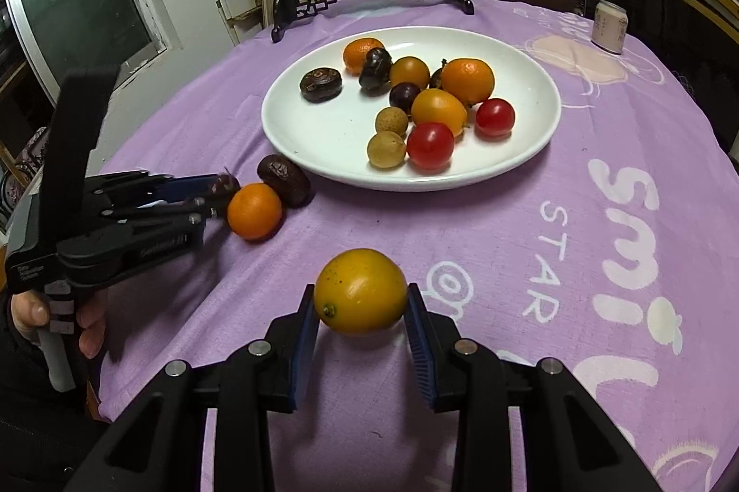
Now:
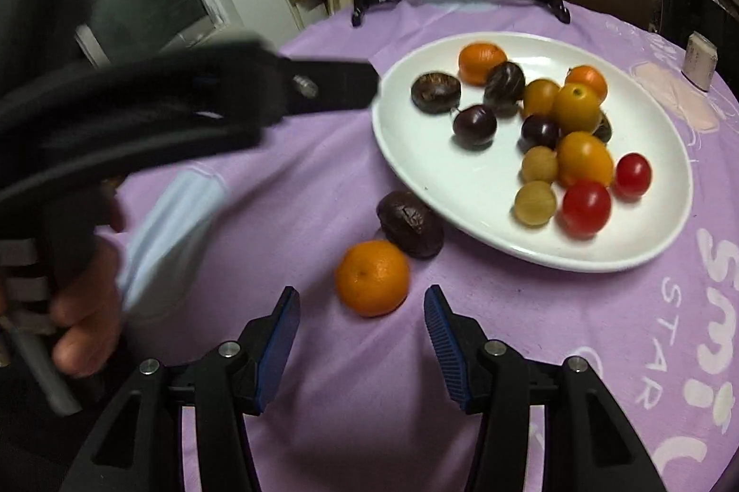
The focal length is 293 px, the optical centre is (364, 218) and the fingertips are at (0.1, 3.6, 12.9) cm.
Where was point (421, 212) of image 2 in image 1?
[287, 165]
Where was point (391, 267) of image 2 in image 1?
[264, 202]
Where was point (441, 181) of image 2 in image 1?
[311, 146]
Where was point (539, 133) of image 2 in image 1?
[402, 98]
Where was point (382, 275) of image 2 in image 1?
[255, 207]
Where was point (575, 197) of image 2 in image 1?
[415, 136]
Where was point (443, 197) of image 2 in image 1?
[310, 156]
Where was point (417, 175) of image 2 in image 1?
[289, 144]
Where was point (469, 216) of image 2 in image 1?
[332, 166]
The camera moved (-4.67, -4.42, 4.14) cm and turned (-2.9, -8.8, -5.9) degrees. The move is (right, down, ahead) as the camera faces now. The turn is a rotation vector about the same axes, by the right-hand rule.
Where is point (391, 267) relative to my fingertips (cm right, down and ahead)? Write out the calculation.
In image 1: (264, 202)
Lens distortion: small
With the camera's turn undone = (264, 202) rotated by (2.9, 8.8, 5.9) degrees = (315, 180)
Shift in y = 180 − 267 = -87 px
Pixels from centre = 180 − 218 = -38 px
Depth = (focal length × move down − pixels from centre × move ahead) / shift = (293 × (-4.42) − (-38) × 4.14) / (-87) = (-1295.06 − (-157.32)) / (-87) = -1137.74 / (-87) = 13.1 cm
Right of the camera = (x − centre x) × depth / focal length = (391 − 364) × 13.1 / 293 = 1.2 cm
Down from the camera = (y − centre y) × depth / focal length = (267 − 218) × 13.1 / 293 = 2.2 cm
Offset = (right, down, depth) − fingertips = (1.2, 2.2, 13.1) − (0.1, 3.6, 12.9) = (1.1, -1.4, 0.2) cm
Between the fingers? maybe
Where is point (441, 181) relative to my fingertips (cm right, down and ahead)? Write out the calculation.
In image 1: (311, 146)
Lens distortion: small
With the camera's turn undone = (311, 146) rotated by (2.9, 8.8, 5.9) degrees = (364, 128)
Shift in x = 364 − 441 = -77 px
Pixels from centre = 364 − 364 = 0 px
Depth = (focal length × move right − pixels from centre × move ahead) / shift = (293 × (-4.67) − 0 × 4.14) / (-77) = (-1368.31 − 0) / (-77) = -1368.31 / (-77) = 17.8 cm
Right of the camera = (x − centre x) × depth / focal length = (441 − 364) × 17.8 / 293 = 4.7 cm
Down from the camera = (y − centre y) × depth / focal length = (181 − 218) × 17.8 / 293 = -2.2 cm
Offset = (right, down, depth) − fingertips = (4.7, -2.2, 17.8) − (0.1, 3.6, 12.9) = (4.6, -5.8, 4.9) cm
Between the fingers? no
